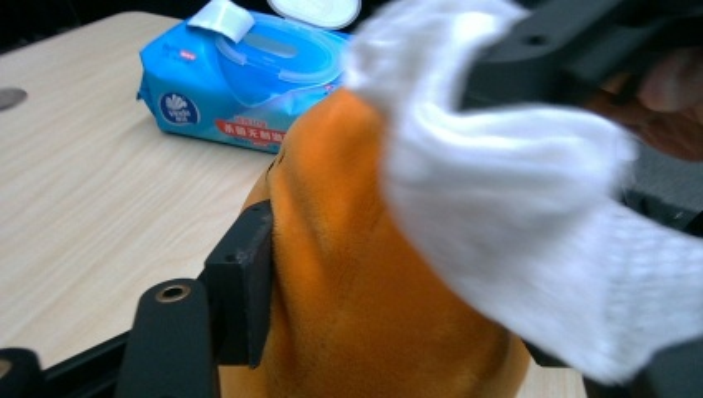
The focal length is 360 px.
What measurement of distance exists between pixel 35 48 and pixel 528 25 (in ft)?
1.784

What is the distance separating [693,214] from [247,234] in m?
1.610

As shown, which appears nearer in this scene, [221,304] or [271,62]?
[221,304]

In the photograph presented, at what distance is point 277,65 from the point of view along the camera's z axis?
0.272 m

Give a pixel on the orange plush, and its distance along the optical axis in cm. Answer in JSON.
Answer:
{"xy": [349, 274], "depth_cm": 8.0}

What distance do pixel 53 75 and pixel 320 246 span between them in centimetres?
44.1

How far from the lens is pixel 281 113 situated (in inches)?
10.14

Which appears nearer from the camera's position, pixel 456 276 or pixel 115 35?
pixel 456 276

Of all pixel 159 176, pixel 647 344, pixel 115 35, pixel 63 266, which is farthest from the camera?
pixel 115 35

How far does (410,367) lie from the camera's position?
7.9 centimetres

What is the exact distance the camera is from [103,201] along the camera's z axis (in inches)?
9.84

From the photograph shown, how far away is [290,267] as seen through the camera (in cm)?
8.4

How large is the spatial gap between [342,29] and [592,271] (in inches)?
13.34

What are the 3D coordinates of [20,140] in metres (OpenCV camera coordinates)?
(-0.272, -0.049, 0.294)

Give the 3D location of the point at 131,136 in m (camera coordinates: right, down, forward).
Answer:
(-0.186, -0.053, 0.303)

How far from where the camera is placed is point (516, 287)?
0.060 m

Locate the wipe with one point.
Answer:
[513,216]

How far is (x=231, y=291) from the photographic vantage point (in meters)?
0.071

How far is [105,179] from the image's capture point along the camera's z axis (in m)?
0.265
